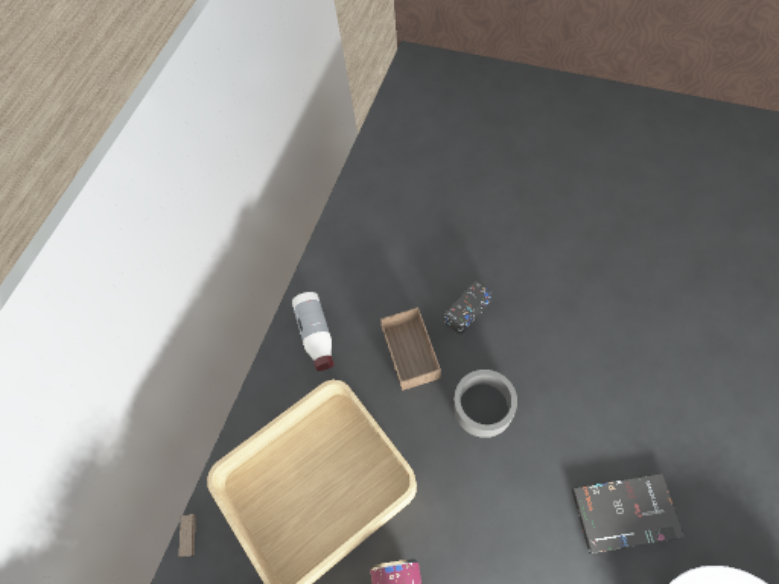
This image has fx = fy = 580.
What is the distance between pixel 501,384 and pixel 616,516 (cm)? 24.0 cm
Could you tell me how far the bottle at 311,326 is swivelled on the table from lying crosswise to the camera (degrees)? 72 deg
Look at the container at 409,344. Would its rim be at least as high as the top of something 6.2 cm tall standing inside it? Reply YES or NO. NO
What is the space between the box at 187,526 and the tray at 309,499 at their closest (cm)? 4.8 cm
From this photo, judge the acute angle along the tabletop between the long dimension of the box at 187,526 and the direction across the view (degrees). 84 deg
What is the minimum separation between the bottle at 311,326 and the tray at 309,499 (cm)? 3.8 cm
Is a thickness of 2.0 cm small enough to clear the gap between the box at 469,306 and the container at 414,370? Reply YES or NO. YES
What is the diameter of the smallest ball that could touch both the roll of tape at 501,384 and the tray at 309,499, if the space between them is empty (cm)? 10.4 cm
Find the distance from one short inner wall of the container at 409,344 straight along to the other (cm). 10.8 cm
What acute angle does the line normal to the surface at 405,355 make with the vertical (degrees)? 0 deg
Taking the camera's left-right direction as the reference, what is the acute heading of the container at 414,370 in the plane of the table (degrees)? 73 deg
